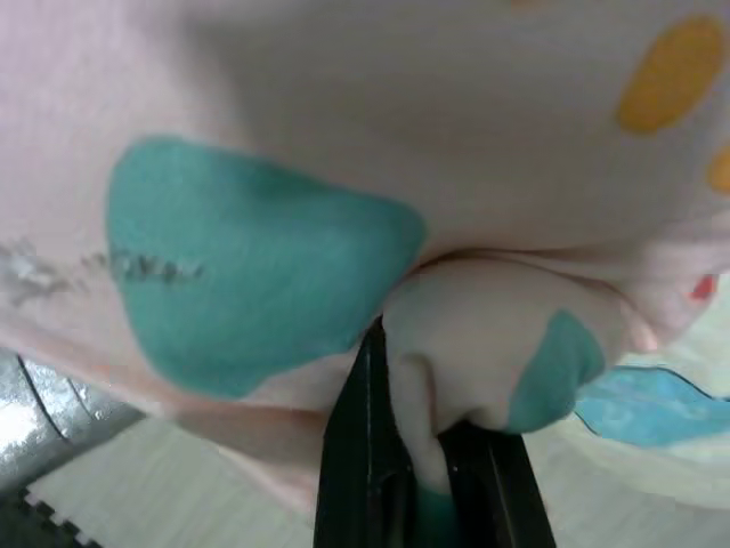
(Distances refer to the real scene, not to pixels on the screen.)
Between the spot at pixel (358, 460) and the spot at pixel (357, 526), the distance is 0.3 inches.
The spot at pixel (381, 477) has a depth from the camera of 2.5 inches.
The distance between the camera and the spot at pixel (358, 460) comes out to 2.6 inches.
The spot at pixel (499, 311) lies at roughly 2.8 inches from the camera.
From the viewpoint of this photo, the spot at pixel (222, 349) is 3.1 inches away.
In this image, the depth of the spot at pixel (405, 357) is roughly 2.7 inches.
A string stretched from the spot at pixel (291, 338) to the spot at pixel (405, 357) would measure 0.8 inches.
